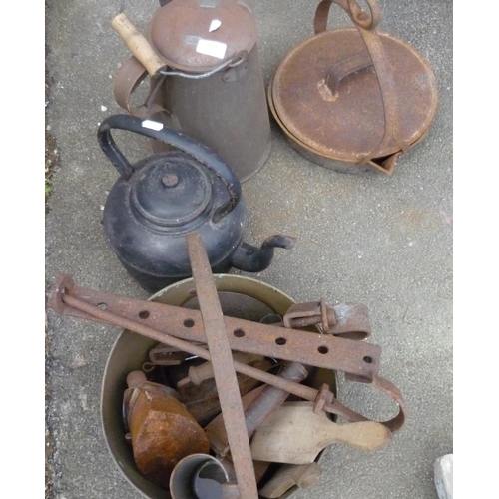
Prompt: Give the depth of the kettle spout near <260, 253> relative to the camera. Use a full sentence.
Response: In camera coordinates, the kettle spout near <260, 253> has a depth of 4.6 ft.

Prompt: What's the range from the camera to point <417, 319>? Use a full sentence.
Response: From the viewpoint of this photo, point <417, 319> is 5.3 ft away.

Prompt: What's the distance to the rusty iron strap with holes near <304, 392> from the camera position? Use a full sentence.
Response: Seen from the camera, the rusty iron strap with holes near <304, 392> lies at a depth of 4.0 ft.

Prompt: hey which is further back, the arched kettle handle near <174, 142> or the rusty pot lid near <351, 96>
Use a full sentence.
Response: From the camera's viewpoint, the farther of the arched kettle handle near <174, 142> and the rusty pot lid near <351, 96> is the rusty pot lid.

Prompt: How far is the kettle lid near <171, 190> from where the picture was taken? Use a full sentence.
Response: The camera sees the kettle lid near <171, 190> at a depth of 4.4 ft.

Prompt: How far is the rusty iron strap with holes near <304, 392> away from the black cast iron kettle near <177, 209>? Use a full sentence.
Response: As the crow flies, the rusty iron strap with holes near <304, 392> to the black cast iron kettle near <177, 209> is 1.1 ft.

